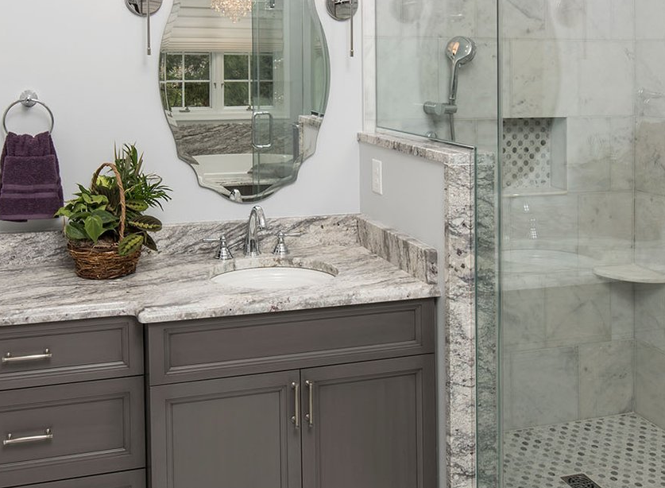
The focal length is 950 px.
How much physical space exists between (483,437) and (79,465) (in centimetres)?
109

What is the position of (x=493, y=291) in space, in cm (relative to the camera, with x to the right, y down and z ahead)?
(42, 12, 255)

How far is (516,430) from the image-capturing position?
249 cm

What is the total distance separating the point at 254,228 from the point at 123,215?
0.48m

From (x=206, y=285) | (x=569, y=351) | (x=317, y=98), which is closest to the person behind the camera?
(x=569, y=351)

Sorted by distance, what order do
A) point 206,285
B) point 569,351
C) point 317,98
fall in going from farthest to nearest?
point 317,98, point 206,285, point 569,351

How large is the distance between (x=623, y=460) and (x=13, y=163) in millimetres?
1843

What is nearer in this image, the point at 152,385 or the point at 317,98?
the point at 152,385

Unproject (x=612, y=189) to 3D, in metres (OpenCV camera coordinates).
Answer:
(0.58, -0.11, 2.04)

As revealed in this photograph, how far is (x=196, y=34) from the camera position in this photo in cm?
301

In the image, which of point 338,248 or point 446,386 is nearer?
point 446,386

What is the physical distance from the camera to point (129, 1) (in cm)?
291

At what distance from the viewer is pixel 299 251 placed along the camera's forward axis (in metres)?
3.18

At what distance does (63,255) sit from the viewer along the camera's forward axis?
2915mm

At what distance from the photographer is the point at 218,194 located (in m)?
3.10

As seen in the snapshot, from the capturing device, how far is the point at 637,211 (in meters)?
1.97

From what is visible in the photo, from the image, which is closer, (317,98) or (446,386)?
(446,386)

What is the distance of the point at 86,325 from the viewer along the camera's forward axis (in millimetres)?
2388

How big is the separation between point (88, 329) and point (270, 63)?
1.17 metres

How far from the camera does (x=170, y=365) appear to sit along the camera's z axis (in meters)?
2.43

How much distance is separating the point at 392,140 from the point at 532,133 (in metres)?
0.73

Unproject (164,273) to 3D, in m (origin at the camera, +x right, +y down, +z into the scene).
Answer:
(-0.51, 0.09, 2.84)

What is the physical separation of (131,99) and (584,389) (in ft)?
5.34
